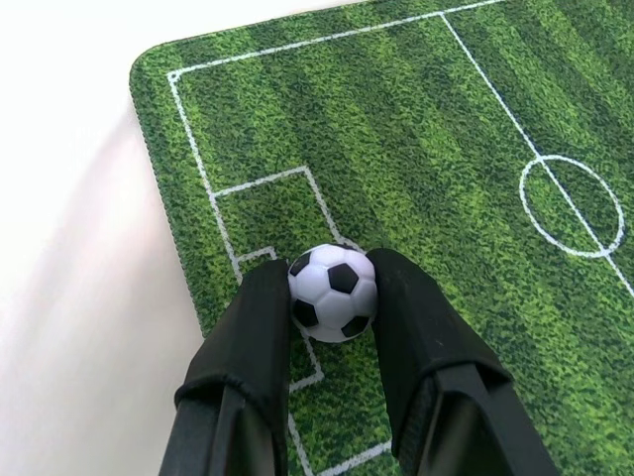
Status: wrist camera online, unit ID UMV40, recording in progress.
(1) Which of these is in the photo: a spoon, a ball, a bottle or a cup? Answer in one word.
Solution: Ball
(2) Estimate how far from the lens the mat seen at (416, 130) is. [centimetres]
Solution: Roughly 13.2 cm.
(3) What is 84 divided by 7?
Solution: It is 12.
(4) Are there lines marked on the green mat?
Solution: Yes, there are.
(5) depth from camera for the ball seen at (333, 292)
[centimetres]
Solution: Roughly 8.4 cm.
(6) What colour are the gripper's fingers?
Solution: The gripper's fingers are black.
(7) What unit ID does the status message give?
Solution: The unit ID is UMV40.
